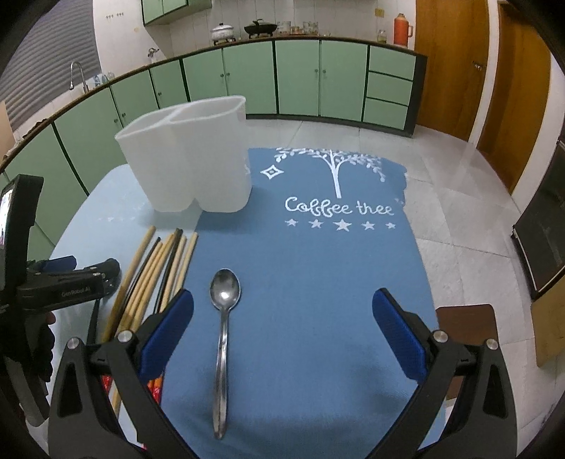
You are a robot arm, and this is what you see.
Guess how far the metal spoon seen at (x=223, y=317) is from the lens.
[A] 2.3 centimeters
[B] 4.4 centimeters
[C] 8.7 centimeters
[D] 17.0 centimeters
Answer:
[D]
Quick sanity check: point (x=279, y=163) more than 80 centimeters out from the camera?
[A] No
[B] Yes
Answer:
[A]
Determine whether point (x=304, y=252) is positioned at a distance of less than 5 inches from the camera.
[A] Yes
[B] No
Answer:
[B]
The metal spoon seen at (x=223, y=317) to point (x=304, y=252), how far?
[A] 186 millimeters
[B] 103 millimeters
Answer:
[B]
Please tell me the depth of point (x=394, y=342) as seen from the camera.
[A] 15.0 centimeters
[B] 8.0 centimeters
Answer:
[B]
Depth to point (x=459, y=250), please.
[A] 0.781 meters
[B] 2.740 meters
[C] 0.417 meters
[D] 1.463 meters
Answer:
[A]
